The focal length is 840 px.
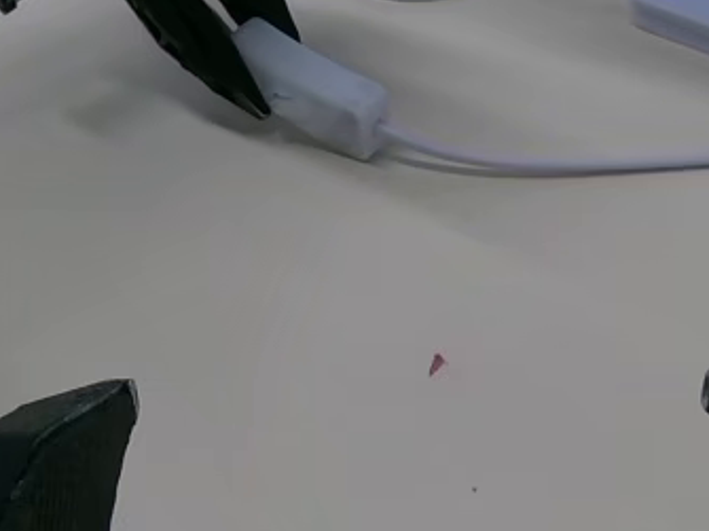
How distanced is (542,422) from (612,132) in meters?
0.115

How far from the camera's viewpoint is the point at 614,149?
25.7 cm

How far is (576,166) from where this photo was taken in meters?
0.251

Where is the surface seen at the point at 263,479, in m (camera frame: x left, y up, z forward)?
(0.020, -0.048, 0.185)

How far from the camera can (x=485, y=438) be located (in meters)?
0.185

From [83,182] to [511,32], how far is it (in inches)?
6.50

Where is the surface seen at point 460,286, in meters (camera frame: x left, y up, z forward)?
(-0.028, -0.006, 0.222)

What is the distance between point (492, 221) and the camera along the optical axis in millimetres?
239

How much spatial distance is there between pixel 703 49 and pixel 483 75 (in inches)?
2.93

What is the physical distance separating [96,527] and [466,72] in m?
0.246

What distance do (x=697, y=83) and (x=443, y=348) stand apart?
13.9 centimetres

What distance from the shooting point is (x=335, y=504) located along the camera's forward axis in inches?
6.98

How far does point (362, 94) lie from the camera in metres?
0.257

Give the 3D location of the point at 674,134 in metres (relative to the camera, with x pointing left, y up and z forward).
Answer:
(-0.097, 0.040, 0.259)

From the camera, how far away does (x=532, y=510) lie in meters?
0.168

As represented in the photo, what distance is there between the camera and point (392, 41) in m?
0.329

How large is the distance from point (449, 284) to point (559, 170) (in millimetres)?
57

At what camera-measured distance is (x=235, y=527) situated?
6.93 inches
